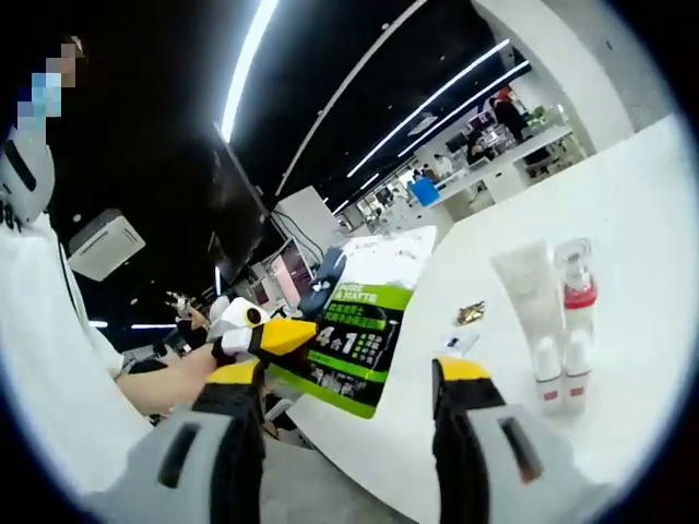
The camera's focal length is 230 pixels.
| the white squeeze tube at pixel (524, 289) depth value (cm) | 16.2 |
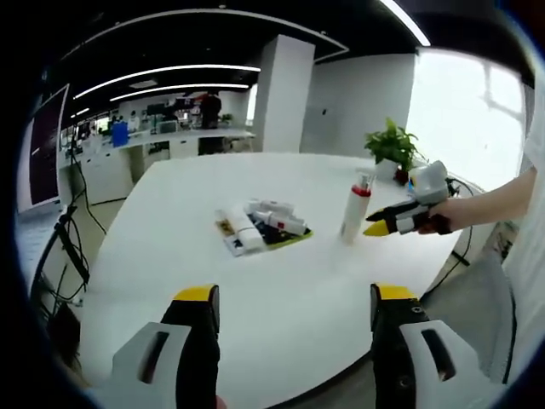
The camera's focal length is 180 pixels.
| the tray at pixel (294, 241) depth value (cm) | 38.3 |
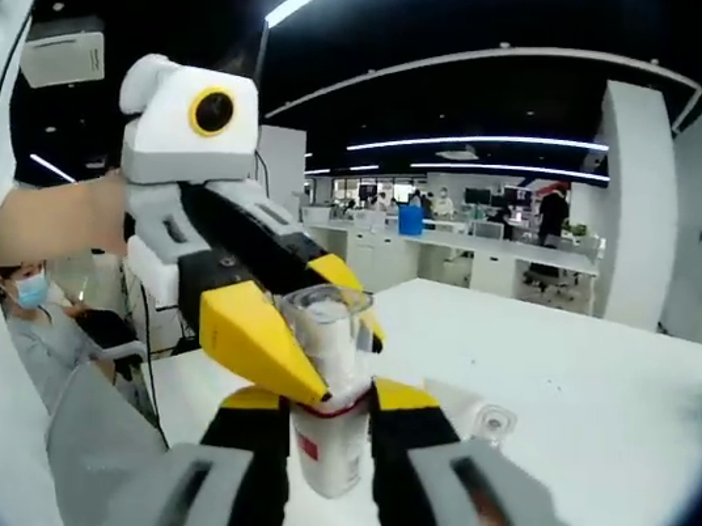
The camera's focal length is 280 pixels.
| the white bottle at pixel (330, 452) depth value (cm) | 8.8 |
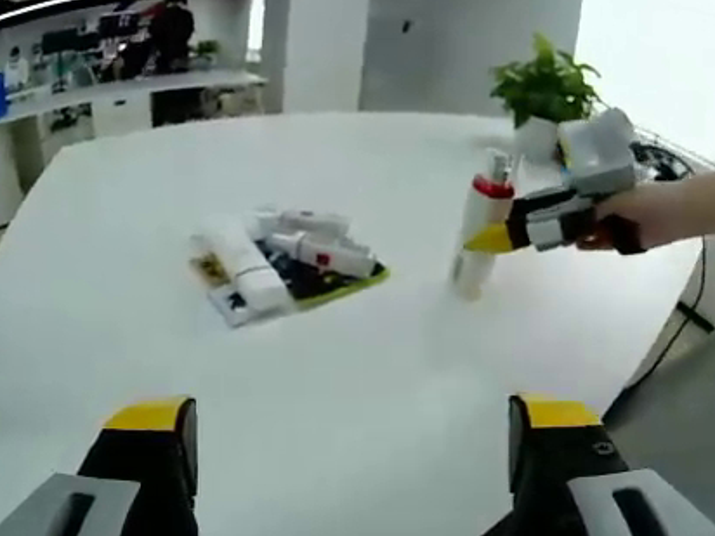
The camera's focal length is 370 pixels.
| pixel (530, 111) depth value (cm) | 88.9 |
